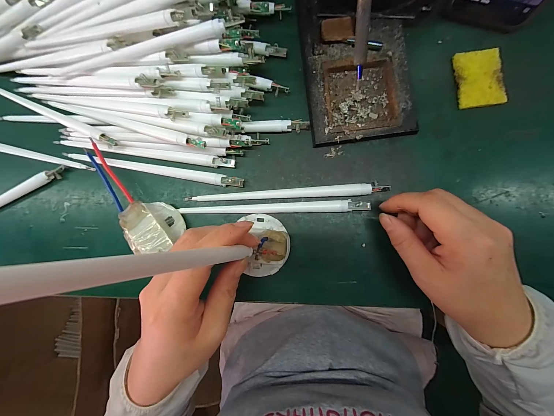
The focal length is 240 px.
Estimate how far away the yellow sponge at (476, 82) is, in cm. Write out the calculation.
Edges: (475, 50), (483, 106)
Actual size ≈ 5.6 cm
Apparent size = √((483 − 475)² + (106 − 50)²) = 57 px
Distance from the camera = focal length × actual size / apparent size = 240 × 5.6 / 57 = 23.6 cm
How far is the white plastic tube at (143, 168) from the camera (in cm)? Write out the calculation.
Edges: (64, 154), (243, 185)
Actual size ≈ 19.0 cm
Apparent size = √((243 − 64)² + (185 − 154)²) = 182 px
Distance from the camera = focal length × actual size / apparent size = 240 × 19.0 / 182 = 25.1 cm
